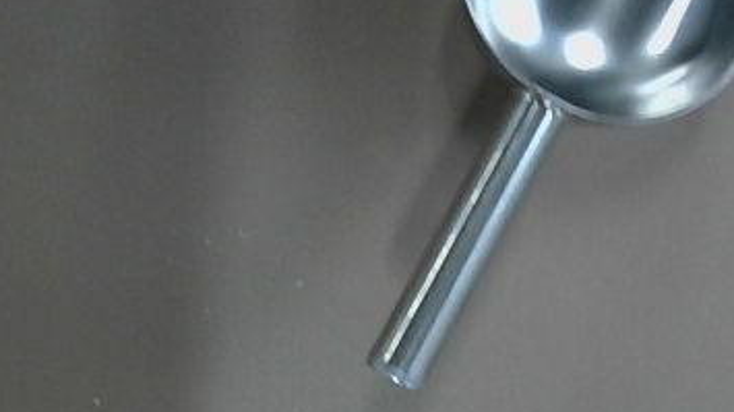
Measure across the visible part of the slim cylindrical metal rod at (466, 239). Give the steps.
Actual size ≈ 1.8 cm
Opposite edges: (443, 226), (488, 251)
Size in the image = sqrt((488 - 443)^2 + (251 - 226)^2) = 51 px
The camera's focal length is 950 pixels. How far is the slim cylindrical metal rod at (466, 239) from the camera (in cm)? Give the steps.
Distance = focal length * actual size / size in the image = 950 * 1.8 / 51 = 33.5 cm
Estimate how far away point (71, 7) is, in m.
0.320
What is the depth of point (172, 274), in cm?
33.1
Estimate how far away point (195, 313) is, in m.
0.334
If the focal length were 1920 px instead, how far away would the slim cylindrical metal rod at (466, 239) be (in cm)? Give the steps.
Distance = focal length * actual size / size in the image = 1920 * 1.8 / 51 = 67.8 cm
